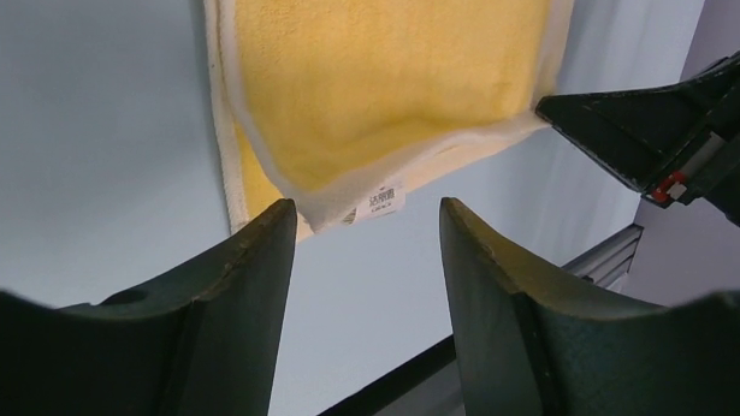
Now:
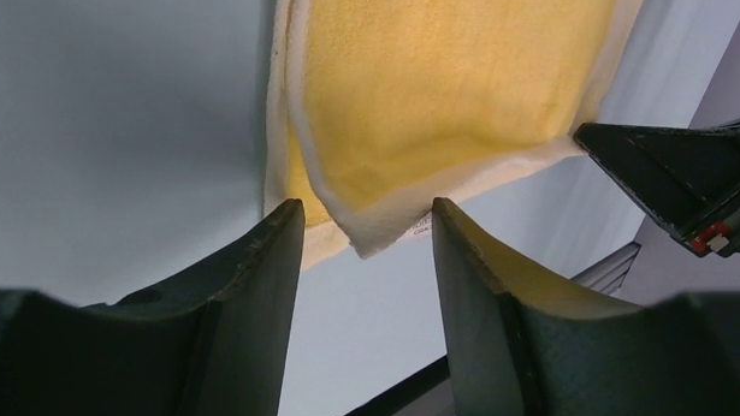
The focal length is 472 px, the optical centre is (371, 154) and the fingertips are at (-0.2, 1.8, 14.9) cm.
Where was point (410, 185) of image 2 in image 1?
[361, 167]
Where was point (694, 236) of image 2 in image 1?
[655, 187]
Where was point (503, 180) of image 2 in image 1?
[469, 160]
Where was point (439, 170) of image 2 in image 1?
[389, 152]
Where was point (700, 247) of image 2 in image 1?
[662, 197]
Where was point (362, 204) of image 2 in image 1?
[315, 187]
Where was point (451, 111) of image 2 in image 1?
[395, 99]
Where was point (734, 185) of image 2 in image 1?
[685, 135]
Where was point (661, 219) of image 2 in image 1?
[623, 176]
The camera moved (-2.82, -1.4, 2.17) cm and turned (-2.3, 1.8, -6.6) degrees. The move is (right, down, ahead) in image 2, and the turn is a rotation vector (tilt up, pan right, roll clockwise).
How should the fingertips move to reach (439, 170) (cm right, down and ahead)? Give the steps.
In image 1: (389, 152)
Lens distortion: small
With the camera's turn undone = (389, 152) rotated by (2.3, -1.8, 6.6) degrees = (375, 134)
Shift in x = 375 − 439 = -64 px
Pixels from centre = 375 − 371 = 4 px
Depth = (focal length × move right − pixels from centre × move ahead) ÷ shift = (472 × (-2.82) − 4 × 2.17) ÷ (-64) = (-1331.04 − 8.68) ÷ (-64) = -1339.72 ÷ (-64) = 20.9 cm
Right of the camera = (x − centre x) × depth ÷ focal length = (439 − 371) × 20.9 ÷ 472 = 3.0 cm
Down from the camera = (y − centre y) × depth ÷ focal length = (170 − 154) × 20.9 ÷ 472 = 0.7 cm
Offset = (right, down, depth) − fingertips = (3.0, 0.7, 20.9) − (-0.2, 1.8, 14.9) = (3.2, -1.1, 6.0) cm
Would closing now pinch that exact spot? no
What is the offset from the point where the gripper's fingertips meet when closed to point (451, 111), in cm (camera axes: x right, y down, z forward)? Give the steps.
In image 1: (395, 99)
Lens distortion: small
With the camera's turn undone = (395, 99) rotated by (2.3, -1.8, 6.6) degrees = (388, 82)
Shift in x = 388 − 451 = -63 px
Pixels from centre = 388 − 371 = 17 px
Depth = (focal length × move right − pixels from centre × move ahead) ÷ shift = (472 × (-2.82) − 17 × 2.17) ÷ (-63) = (-1331.04 − 36.89) ÷ (-63) = -1367.93 ÷ (-63) = 21.7 cm
Right of the camera = (x − centre x) × depth ÷ focal length = (451 − 371) × 21.7 ÷ 472 = 3.7 cm
Down from the camera = (y − centre y) × depth ÷ focal length = (111 − 154) × 21.7 ÷ 472 = -2.0 cm
Offset = (right, down, depth) − fingertips = (3.7, -2.0, 21.7) − (-0.2, 1.8, 14.9) = (3.9, -3.8, 6.8) cm
Would closing now pinch that exact spot? no
